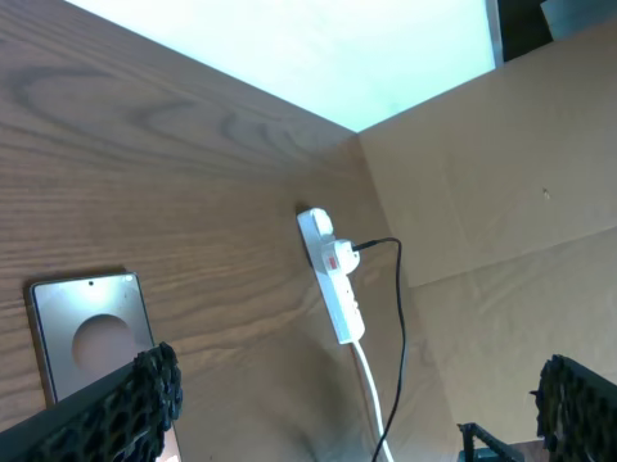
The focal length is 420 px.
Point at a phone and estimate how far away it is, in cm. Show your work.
Location: (93, 331)
Endpoints: (36, 345), (148, 322)
Size in pixels = √((148 − 36)² + (345 − 322)²) = 114 px
Actual size ≈ 8.1 cm
Distance = focal length × actual size / size in pixels = 420 × 8.1 / 114 = 29.8 cm
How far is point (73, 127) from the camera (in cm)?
33.9
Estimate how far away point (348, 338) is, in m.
0.615
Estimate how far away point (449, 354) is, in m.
1.000
